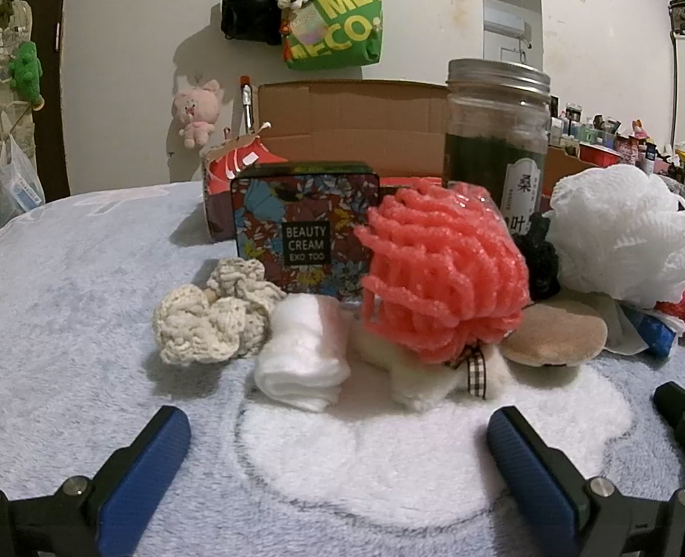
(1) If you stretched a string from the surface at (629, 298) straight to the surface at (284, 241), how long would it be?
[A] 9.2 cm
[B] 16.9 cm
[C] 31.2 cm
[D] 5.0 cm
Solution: B
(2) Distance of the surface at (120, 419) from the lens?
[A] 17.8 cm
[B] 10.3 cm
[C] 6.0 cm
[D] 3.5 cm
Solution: B
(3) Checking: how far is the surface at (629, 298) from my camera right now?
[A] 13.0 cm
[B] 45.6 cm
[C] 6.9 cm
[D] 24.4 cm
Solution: A
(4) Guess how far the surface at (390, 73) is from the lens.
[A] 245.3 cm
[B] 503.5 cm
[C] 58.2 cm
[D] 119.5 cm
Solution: D
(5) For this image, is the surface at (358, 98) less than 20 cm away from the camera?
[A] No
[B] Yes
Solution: A
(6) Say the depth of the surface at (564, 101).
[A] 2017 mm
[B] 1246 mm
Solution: B
